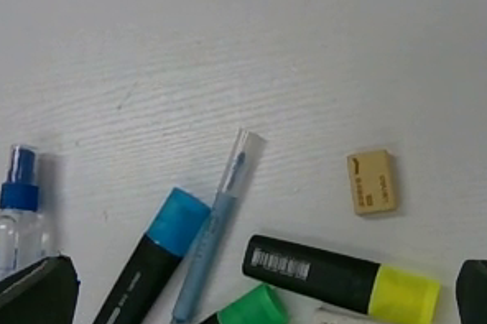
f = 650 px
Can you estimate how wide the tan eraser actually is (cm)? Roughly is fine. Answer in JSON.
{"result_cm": 2}
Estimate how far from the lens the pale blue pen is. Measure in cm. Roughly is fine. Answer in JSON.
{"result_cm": 38}
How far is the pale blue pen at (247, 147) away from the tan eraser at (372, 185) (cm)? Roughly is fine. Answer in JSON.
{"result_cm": 8}
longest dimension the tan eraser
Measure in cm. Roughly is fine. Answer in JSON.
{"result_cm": 3}
